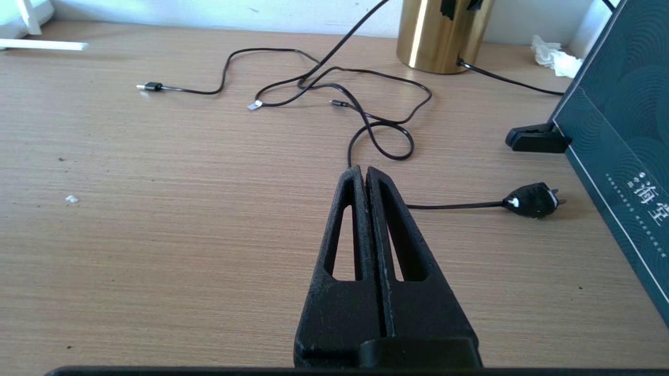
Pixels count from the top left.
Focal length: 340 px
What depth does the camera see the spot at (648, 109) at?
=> Roughly 27.7 centimeters.
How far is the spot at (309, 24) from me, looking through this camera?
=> Roughly 55.6 centimeters.
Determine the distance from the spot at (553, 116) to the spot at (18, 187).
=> Roughly 57.3 centimeters.
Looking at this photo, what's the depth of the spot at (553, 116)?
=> Roughly 40.1 centimeters.
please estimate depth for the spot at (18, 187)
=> Roughly 32.2 centimeters.
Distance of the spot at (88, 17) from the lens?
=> Roughly 56.6 centimeters.
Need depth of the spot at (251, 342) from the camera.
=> Roughly 23.2 centimeters.
